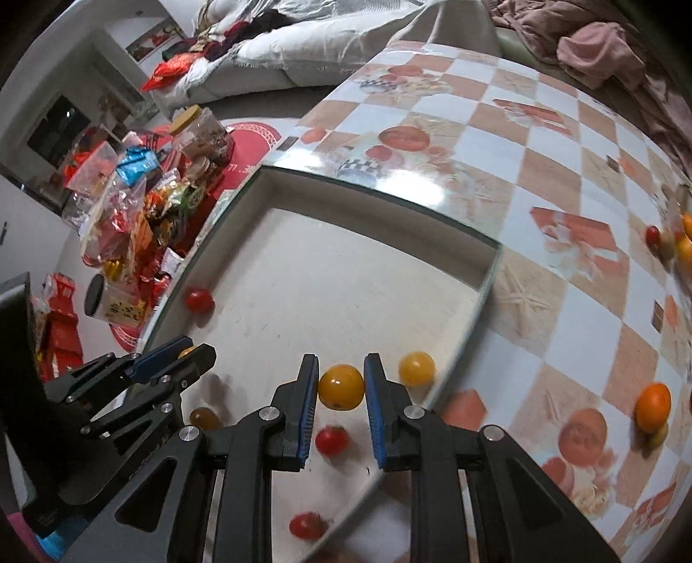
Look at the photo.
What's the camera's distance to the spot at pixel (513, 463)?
4.9 cm
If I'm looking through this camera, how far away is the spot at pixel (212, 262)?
22.1 cm
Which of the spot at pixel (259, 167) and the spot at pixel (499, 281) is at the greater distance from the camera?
the spot at pixel (259, 167)
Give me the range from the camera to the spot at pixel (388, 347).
16.7 cm
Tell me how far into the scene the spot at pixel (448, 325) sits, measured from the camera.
16.1 cm
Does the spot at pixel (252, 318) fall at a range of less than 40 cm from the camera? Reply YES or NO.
YES
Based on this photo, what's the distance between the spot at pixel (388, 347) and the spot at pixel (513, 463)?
12.0 cm
